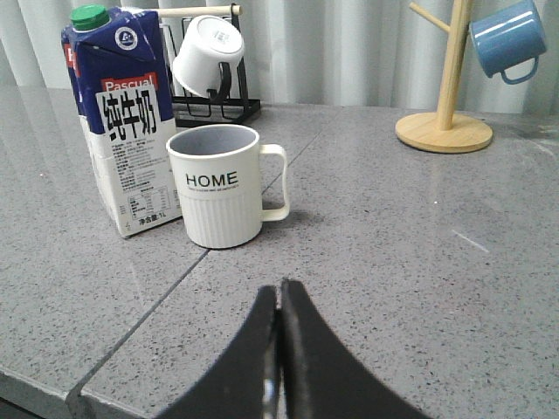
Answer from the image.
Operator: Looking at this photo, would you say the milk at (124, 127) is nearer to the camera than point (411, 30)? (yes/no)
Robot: yes
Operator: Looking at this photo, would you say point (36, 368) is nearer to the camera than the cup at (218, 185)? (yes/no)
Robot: yes
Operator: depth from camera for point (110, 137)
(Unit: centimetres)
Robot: about 37.9 cm
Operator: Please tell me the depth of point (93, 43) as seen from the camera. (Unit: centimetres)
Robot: about 34.1 cm
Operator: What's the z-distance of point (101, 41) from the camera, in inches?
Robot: about 13.5 in
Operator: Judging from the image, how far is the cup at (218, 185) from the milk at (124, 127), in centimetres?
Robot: about 10.1 cm
